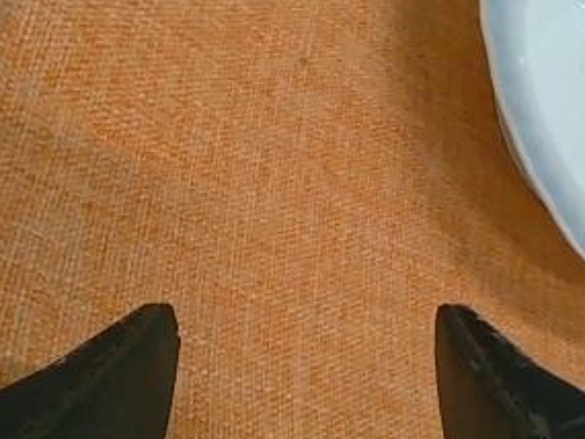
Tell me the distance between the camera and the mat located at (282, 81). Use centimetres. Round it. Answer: 25
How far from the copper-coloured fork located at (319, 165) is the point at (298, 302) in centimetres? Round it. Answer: Not in view
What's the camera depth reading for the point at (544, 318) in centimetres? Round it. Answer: 28
